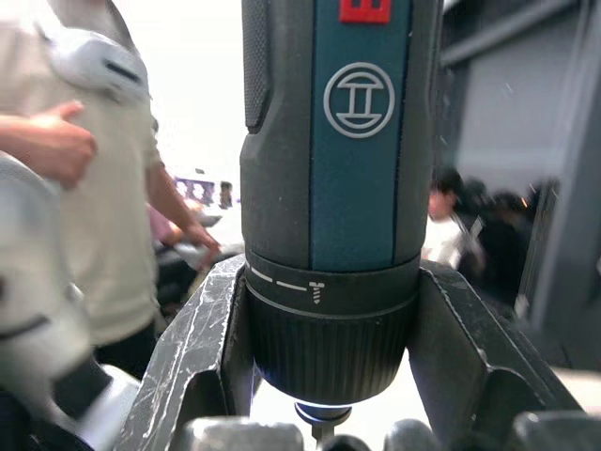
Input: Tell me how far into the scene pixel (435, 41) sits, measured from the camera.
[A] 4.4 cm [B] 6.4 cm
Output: B
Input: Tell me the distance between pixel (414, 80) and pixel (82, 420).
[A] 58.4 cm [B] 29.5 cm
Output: B
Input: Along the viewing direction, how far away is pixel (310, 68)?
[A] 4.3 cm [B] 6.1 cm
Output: B
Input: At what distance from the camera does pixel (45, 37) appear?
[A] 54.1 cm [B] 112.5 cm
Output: A
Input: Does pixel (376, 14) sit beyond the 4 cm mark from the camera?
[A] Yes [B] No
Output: A
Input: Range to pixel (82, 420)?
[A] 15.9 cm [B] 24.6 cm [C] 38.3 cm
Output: B
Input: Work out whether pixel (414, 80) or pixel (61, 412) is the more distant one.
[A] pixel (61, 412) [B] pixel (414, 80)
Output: A
